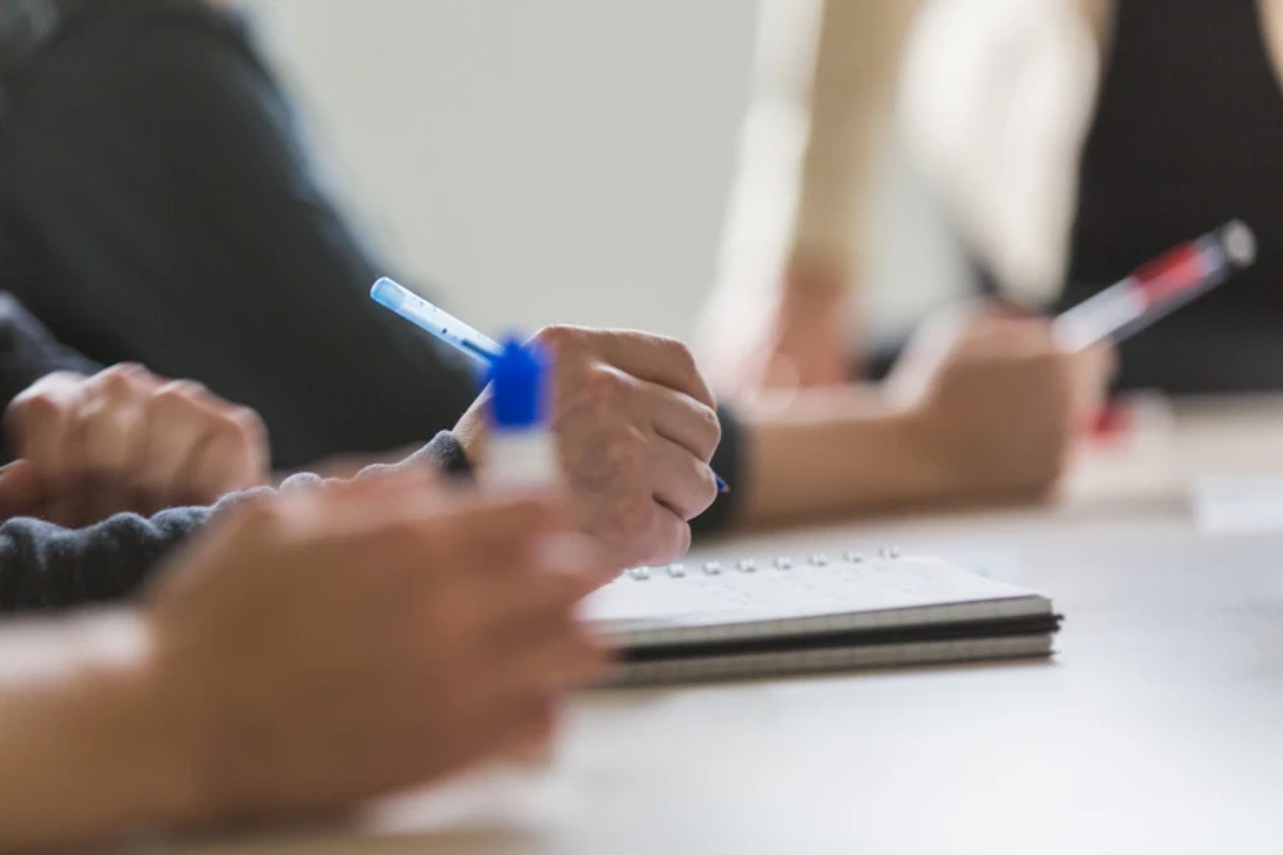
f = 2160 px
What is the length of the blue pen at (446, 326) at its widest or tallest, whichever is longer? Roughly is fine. About 0.13 m.
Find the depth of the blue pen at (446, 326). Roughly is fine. Estimated at 0.65 m.
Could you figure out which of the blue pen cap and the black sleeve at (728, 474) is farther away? The black sleeve is deeper.
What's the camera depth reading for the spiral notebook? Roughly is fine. Maybe 0.70 m.
